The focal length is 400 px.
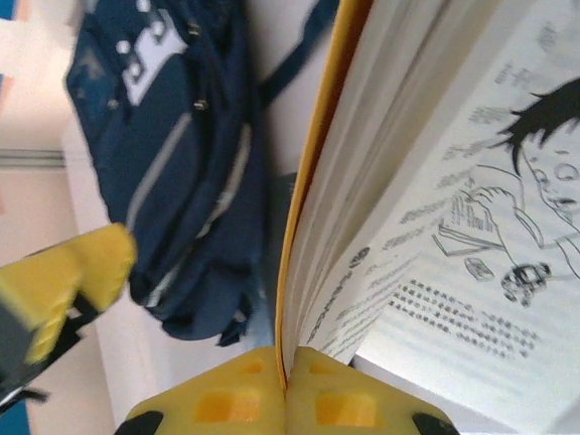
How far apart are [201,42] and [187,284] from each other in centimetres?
22.0

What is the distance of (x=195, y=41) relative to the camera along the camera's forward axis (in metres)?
0.364

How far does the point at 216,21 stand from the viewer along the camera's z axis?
1.112 ft

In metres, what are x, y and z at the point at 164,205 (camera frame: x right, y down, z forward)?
(-0.121, -0.011, 0.377)

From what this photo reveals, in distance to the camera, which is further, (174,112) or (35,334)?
(174,112)

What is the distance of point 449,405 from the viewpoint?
243 millimetres

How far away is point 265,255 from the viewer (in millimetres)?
348

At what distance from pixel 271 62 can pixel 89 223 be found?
1.860ft

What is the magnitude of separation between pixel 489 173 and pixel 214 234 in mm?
214

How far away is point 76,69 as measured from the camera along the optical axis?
54.4 centimetres

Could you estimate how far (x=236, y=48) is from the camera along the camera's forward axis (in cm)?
33.3

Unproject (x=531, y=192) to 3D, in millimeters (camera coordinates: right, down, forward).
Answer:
(122, -12, 202)

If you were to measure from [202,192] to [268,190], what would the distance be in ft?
0.181

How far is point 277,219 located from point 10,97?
63.0 cm

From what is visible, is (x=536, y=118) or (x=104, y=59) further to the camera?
(x=104, y=59)

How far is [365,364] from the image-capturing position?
28.0 centimetres

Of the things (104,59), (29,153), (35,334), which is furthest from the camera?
(29,153)

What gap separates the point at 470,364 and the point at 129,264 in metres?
0.223

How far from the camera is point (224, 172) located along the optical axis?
322 millimetres

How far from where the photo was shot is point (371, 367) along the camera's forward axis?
0.915ft

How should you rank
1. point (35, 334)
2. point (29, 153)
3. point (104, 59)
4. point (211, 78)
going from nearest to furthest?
point (35, 334) < point (211, 78) < point (104, 59) < point (29, 153)

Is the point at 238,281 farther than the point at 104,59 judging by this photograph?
No

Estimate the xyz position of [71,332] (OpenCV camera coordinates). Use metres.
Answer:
(-0.146, 0.077, 0.258)
